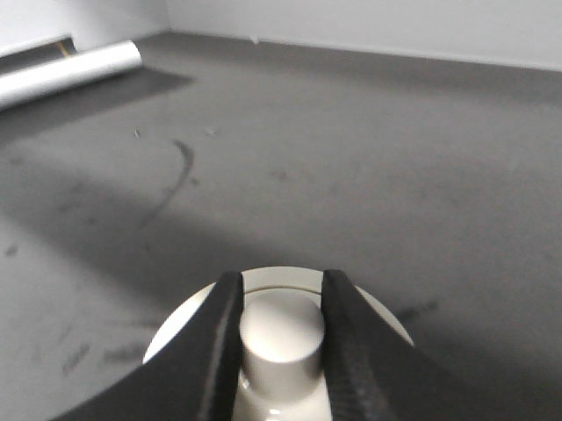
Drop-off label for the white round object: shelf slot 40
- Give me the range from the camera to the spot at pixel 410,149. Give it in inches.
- 16.3 inches.
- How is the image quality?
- The image is somewhat soft and blurry, with muted, nearly colourless tones.
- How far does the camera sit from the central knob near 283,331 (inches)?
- 4.3 inches.
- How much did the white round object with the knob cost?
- Can't tell from the photo.
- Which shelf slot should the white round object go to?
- Slot 40
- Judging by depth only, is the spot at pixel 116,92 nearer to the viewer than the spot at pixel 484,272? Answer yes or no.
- No.
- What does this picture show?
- Two dark gripper fingers are on either side of a pale rounded knob on a white round object, above a dark grey surface with scattered marks.
